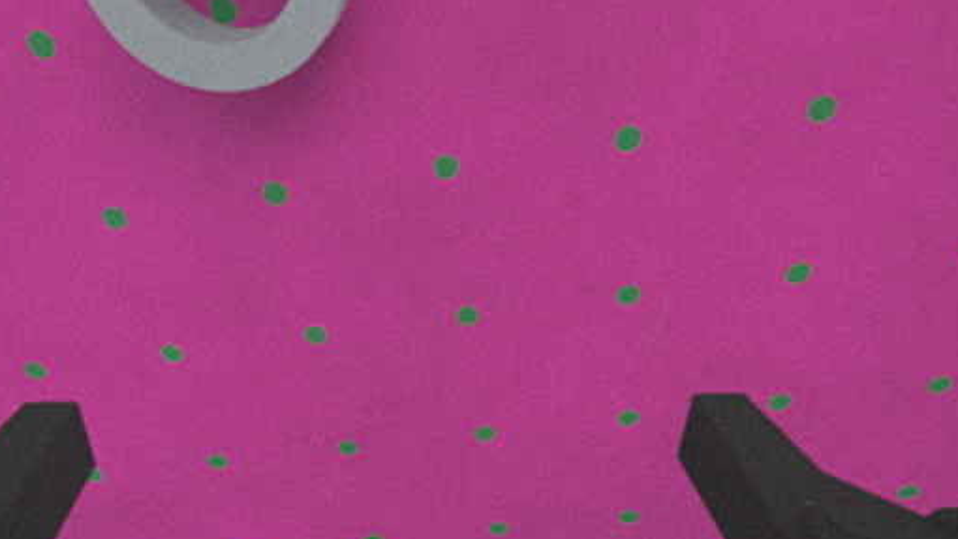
how far is the roll of tape at column 151, row 2 off the gripper line vertically in the hand cam
Answer in a sentence.
In tool coordinates, the vertical delta from the gripper's pointing axis to the roll of tape at column 151, row 2 is 5.1 cm up.
From the wrist camera view, how far is the surface at column 603, row 352 from the fingertips? Answer in a sentence.
The surface at column 603, row 352 sits 10.0 cm from the gripper's fingertips.
Does the end effector need a leftward or rightward shift to align with the roll of tape at column 151, row 2? Answer in a sentence.
Relative to my fingers, the roll of tape at column 151, row 2 is on my left.
At what distance from the camera does the roll of tape at column 151, row 2 appear? Answer in a sentence.
The camera is separated from the roll of tape at column 151, row 2 by 12.3 cm.
